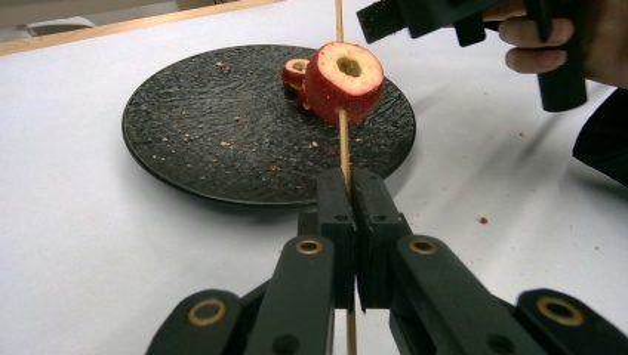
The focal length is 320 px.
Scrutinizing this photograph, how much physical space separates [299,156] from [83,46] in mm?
285

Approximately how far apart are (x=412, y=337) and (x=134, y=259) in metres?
0.151

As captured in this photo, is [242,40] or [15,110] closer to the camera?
[15,110]

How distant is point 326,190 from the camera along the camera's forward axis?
0.095 metres

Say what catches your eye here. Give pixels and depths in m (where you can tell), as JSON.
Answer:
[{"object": "thin wooden skewer", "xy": [342, 139]}, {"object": "black round plate", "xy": [222, 133], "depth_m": 0.229}]

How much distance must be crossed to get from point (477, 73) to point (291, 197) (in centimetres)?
29.9

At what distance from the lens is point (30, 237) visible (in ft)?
0.559

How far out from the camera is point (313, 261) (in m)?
0.067

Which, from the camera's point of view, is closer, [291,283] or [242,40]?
[291,283]

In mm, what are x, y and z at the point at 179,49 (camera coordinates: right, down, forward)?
(-145, -139, 345)

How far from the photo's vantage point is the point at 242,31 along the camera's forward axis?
39.3cm

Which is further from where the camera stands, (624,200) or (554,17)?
(624,200)

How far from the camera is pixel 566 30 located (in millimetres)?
177

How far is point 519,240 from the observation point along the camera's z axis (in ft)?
0.639

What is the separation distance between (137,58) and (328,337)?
0.359m

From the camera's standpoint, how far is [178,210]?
19.1cm

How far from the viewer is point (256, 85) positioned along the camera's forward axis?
0.279 m

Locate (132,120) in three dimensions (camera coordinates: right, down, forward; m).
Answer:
(-0.120, -0.038, 0.212)
